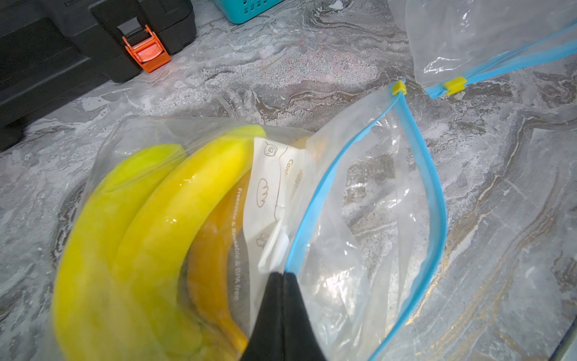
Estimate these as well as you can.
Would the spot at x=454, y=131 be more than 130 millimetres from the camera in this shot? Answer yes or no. yes
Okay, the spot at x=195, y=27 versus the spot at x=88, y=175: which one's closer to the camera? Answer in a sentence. The nearer one is the spot at x=88, y=175.
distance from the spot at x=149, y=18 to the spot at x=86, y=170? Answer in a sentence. It comes to 173 millimetres.
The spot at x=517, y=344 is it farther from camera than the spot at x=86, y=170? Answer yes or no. no
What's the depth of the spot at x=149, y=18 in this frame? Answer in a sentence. I'd say 222 millimetres.
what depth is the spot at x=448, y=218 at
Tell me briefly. 202 millimetres or so.
